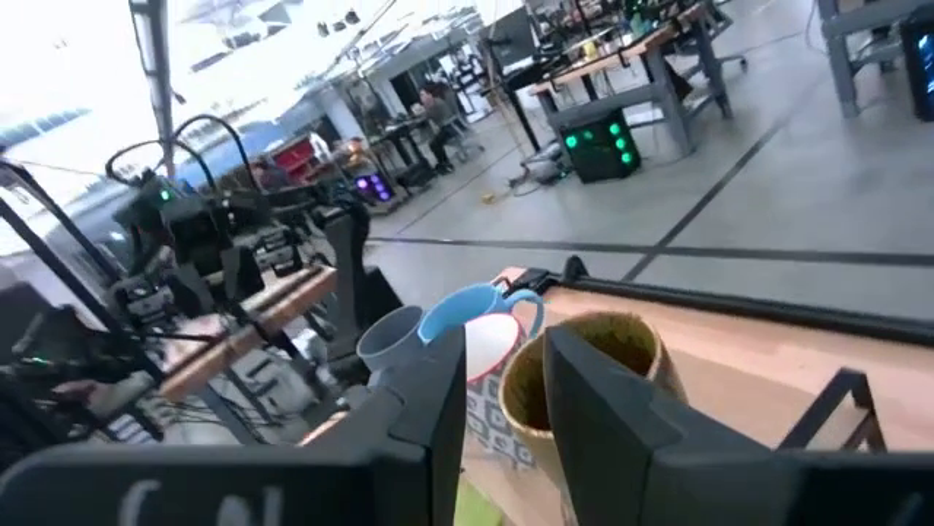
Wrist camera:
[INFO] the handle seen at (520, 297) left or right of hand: Right
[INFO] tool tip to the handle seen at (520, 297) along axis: 321 millimetres
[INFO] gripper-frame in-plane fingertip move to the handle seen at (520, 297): Right 42 millimetres; down 137 millimetres
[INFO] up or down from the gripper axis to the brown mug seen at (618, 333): Down
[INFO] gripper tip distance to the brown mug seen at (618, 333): 210 millimetres
